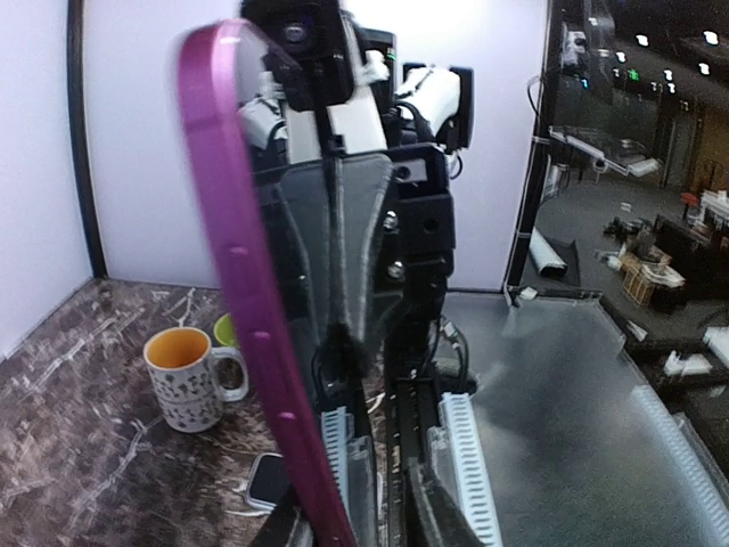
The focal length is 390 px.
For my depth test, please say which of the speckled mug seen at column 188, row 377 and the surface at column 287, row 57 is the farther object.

The speckled mug seen at column 188, row 377 sits farther back.

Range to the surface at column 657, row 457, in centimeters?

The surface at column 657, row 457 sits about 42.0 centimeters away.

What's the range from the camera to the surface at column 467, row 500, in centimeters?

Maybe 39.4 centimeters.

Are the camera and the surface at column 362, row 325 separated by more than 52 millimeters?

Yes

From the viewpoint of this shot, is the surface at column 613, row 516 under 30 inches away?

Yes

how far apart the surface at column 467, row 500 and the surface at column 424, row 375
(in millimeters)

Straight line: 231 millimeters.

